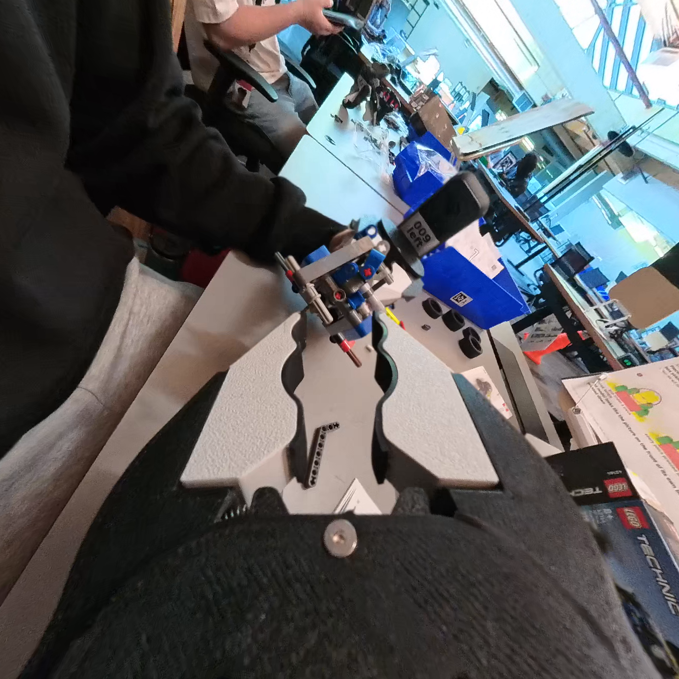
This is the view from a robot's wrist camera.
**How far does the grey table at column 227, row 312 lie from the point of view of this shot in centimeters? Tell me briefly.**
About 27.9 cm from the camera.

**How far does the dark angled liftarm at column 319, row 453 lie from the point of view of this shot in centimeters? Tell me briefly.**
About 25.7 cm from the camera.

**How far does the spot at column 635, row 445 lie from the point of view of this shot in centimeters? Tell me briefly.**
About 39.7 cm from the camera.

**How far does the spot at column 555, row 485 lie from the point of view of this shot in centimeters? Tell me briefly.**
About 6.2 cm from the camera.

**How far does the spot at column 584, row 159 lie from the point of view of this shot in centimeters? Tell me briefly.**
About 460.0 cm from the camera.

